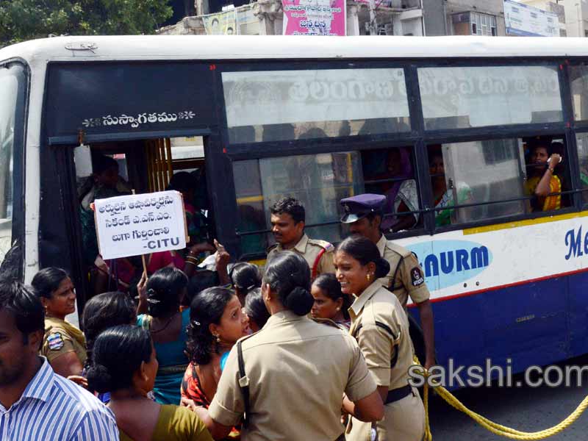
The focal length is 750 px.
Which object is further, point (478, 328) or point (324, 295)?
point (478, 328)

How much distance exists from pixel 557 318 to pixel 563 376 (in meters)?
0.94

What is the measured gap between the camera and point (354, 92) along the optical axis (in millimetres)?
5515

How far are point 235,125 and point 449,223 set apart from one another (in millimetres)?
1867

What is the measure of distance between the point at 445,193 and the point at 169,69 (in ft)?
7.69

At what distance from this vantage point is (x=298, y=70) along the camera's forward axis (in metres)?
5.32

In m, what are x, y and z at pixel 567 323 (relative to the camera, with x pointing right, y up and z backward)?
(2.32, -0.87, -6.33)

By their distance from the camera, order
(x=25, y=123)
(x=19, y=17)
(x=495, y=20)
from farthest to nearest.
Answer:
(x=495, y=20), (x=19, y=17), (x=25, y=123)

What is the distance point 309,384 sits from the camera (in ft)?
9.28

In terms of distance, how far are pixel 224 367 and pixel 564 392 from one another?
15.3 ft

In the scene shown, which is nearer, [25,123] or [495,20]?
[25,123]

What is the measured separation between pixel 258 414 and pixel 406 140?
3.26 m

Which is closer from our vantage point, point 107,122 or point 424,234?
point 107,122

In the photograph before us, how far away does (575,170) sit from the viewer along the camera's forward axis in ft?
21.1

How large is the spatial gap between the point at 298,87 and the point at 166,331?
2.30 meters

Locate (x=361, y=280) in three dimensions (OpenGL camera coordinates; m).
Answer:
(0.33, -0.29, -3.64)

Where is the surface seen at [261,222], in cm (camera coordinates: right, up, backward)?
(-22, -1, -512)

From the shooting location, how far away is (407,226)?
563 cm

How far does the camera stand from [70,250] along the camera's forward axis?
452cm

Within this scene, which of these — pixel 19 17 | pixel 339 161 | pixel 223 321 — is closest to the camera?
pixel 223 321

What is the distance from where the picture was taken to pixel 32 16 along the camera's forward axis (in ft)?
44.6

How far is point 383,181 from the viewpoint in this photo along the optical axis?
556 centimetres

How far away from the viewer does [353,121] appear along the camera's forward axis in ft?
18.0
